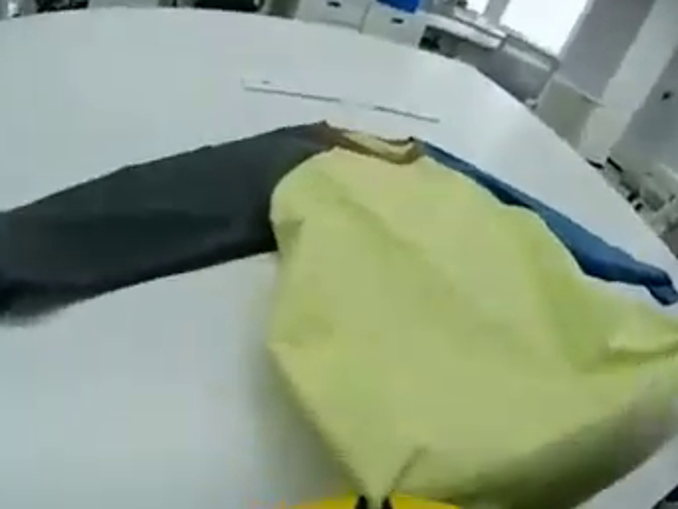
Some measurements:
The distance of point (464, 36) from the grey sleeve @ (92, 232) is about 309.0 centimetres.
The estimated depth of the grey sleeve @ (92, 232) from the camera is 25.4 centimetres.
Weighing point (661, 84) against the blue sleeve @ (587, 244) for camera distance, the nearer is the blue sleeve @ (587, 244).
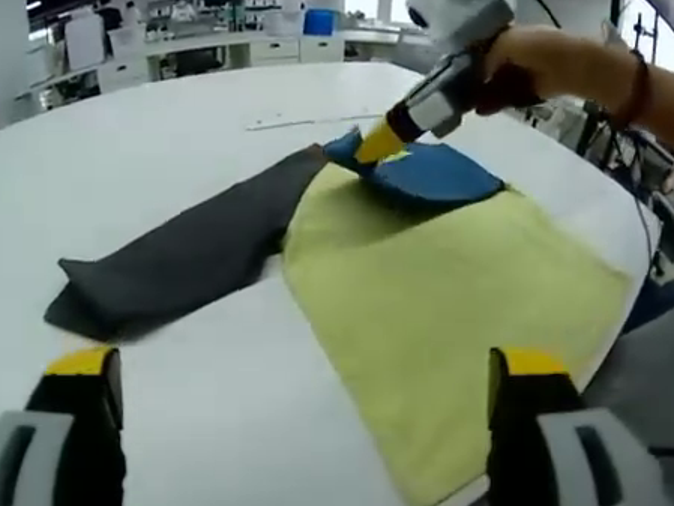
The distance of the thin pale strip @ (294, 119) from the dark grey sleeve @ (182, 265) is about 40.0 centimetres.
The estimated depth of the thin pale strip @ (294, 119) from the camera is 55.9 centimetres.
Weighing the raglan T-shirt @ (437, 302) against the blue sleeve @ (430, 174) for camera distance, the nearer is the raglan T-shirt.
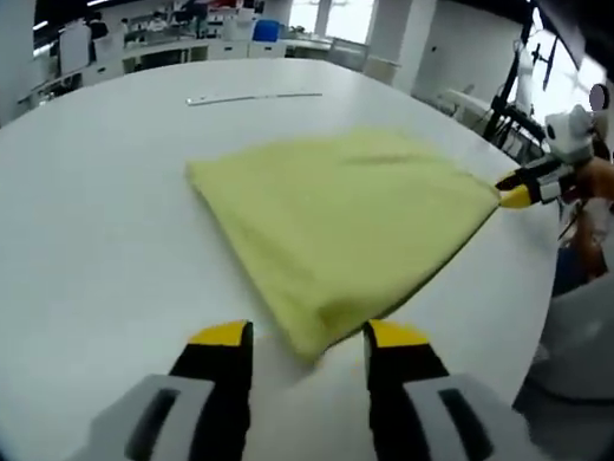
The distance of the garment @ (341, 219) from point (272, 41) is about 266.8 centimetres.
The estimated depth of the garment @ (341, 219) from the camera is 21.5 centimetres.
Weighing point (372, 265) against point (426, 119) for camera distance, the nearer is point (372, 265).
